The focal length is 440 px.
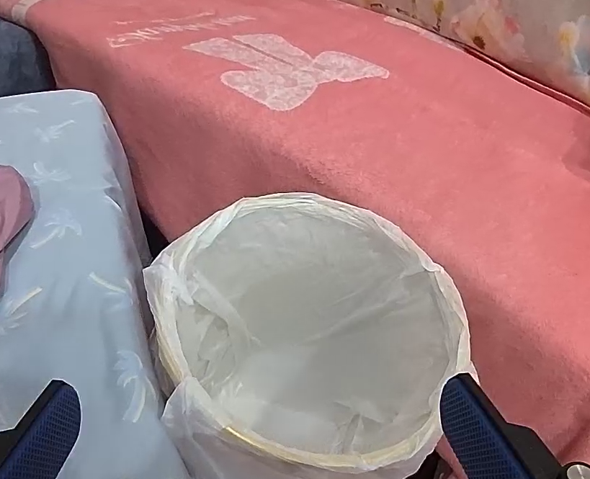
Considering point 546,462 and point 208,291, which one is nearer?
point 546,462

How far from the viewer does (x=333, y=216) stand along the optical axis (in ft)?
1.366

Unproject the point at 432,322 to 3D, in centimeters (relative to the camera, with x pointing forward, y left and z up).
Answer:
(37.3, -12.1, -7.1)

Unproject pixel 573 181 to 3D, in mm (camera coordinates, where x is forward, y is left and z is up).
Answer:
(528, -386, 85)

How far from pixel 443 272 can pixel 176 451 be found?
261 millimetres

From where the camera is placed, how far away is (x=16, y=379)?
0.238 metres

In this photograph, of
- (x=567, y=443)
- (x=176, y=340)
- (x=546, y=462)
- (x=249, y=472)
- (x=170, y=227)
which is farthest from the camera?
(x=170, y=227)

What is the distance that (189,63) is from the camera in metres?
0.531

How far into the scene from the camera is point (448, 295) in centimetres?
36.2

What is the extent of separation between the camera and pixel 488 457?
0.271 ft

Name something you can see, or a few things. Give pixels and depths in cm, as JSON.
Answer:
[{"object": "lined trash bin", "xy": [304, 326], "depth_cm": 49.6}]

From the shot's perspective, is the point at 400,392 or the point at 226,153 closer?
the point at 400,392

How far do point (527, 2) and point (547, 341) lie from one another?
74.9cm

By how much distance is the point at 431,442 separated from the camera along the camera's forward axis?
262 millimetres

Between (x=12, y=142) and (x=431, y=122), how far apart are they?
511 mm

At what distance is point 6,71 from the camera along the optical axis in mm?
694

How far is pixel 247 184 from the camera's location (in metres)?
0.488

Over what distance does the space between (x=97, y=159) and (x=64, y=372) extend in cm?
25.2
